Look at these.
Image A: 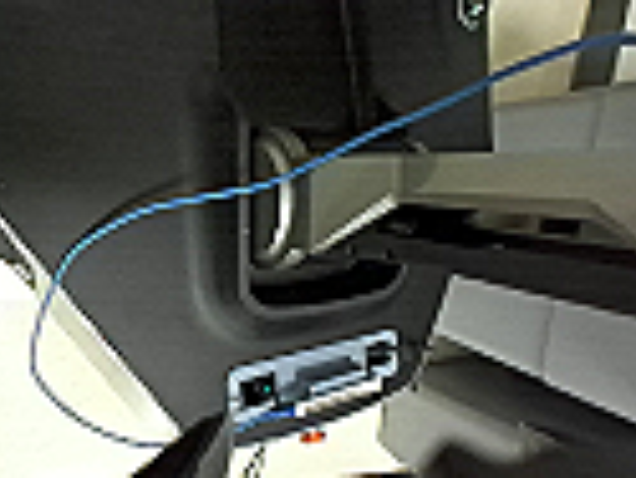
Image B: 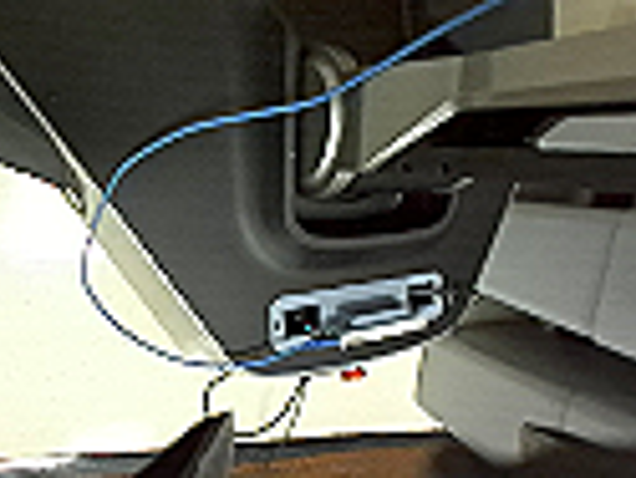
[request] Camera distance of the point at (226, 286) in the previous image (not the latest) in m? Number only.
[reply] 0.403
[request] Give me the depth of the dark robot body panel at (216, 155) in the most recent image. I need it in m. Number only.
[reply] 0.387
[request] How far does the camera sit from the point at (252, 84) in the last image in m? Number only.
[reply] 0.389
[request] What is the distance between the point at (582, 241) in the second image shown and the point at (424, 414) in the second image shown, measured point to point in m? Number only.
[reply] 0.583
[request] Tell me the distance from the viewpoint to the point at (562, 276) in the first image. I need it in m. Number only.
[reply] 0.244
